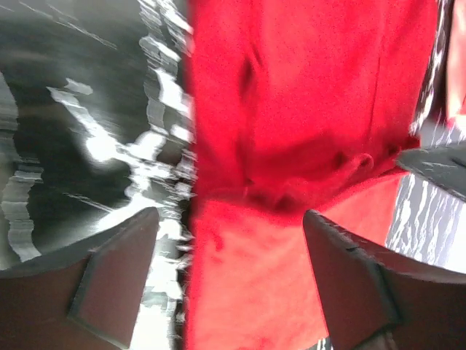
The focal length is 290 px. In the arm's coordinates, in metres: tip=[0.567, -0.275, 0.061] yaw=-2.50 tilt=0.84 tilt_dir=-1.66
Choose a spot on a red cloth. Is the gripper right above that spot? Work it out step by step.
Red cloth: pixel (306, 87)
Spot straight below the gripper: (193, 193)
Offset right in the image ≈ 0.088 m
Offset up in the image ≈ 0.066 m
Image right, in the arm's axes = (cos(yaw), sin(yaw)) = (cos(-2.50), sin(-2.50)) = (-0.801, -0.598)
Image up, in the arm's axes = (-sin(yaw), cos(yaw)) = (0.598, -0.801)
Move = offset right × image right + offset up × image up = 0.088 × (-0.801, -0.598) + 0.066 × (0.598, -0.801) = (-0.031, -0.105) m
Target = tip + move = (0.567, -0.275) + (-0.031, -0.105) = (0.536, -0.380) m
Length of the move = √((-0.031)² + (-0.105)²) = 0.109 m
Lined up (within 0.02 m)? 0.109 ≥ 0.02, so no
